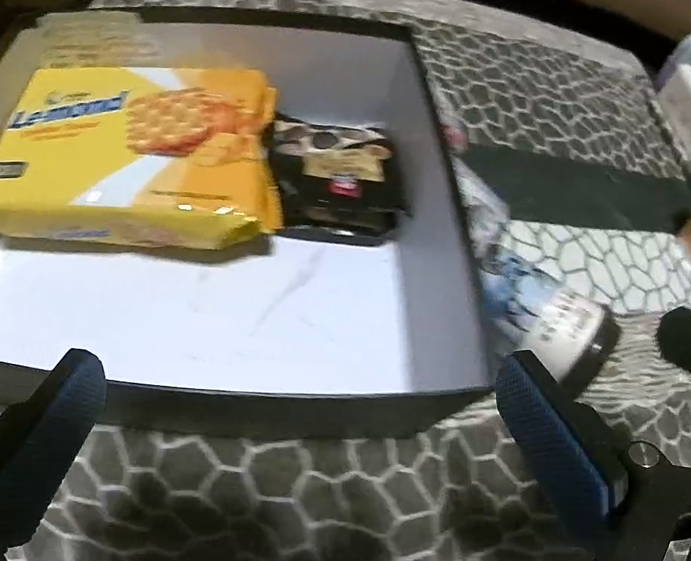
For this image, determine the depth of the point at (x=61, y=247). Report lengths in cm. Write numbers in words. Thirty-one centimetres
What is the true 3D distance from the point at (x=61, y=247) to the point at (x=413, y=522) in cm? Write numbers in words. Thirty-two centimetres
Could you check which is nearer to the camera, the point at (x=462, y=236) or the point at (x=332, y=97)? The point at (x=462, y=236)
Farther one, the point at (x=413, y=522) or the point at (x=689, y=304)? The point at (x=689, y=304)
Camera distance of the point at (x=149, y=136) in cm? Write numbers in words. Twenty-nine centimetres
I'm wondering how far the point at (x=332, y=97) is from the point at (x=462, y=236). Report lengths in cm. Write numbers in words. Twenty centimetres
